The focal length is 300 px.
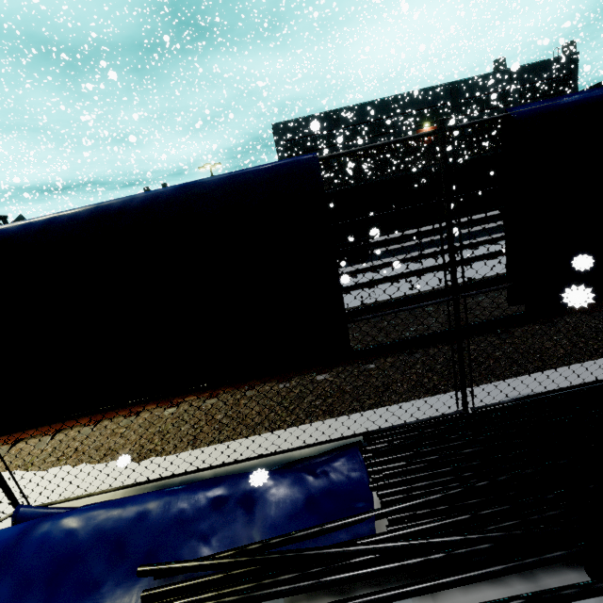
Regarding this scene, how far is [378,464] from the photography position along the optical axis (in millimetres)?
3020

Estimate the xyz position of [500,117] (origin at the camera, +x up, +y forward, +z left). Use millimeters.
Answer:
(1637, 2680, -1771)

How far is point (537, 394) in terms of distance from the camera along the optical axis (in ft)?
11.4

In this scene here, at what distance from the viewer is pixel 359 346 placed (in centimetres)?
569

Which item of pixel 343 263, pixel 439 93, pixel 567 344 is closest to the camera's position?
pixel 567 344

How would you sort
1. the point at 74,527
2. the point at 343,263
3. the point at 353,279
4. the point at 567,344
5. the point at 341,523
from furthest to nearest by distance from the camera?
the point at 353,279
the point at 343,263
the point at 567,344
the point at 74,527
the point at 341,523

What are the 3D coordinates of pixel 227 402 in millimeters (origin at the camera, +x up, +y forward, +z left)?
(-1618, 4816, 1182)

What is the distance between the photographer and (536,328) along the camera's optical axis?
487 cm

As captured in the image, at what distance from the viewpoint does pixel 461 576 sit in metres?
2.01

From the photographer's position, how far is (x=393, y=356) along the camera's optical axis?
5.01 m

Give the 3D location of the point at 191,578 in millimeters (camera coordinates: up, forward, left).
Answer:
(-2313, 2521, 918)

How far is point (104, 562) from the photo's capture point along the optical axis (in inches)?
104

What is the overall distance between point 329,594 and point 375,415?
2.00 m

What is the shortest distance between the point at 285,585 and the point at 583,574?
6.62 feet

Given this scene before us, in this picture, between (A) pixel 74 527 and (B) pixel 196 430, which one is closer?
(A) pixel 74 527

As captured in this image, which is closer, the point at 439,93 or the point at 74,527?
the point at 74,527

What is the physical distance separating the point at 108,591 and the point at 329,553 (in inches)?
74.8

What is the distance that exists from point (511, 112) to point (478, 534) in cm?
342

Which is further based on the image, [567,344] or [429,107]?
[429,107]

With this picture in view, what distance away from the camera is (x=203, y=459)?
3.88 metres

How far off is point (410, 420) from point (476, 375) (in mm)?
1282

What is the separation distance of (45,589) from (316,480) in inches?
95.9

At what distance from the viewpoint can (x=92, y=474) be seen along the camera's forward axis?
408cm
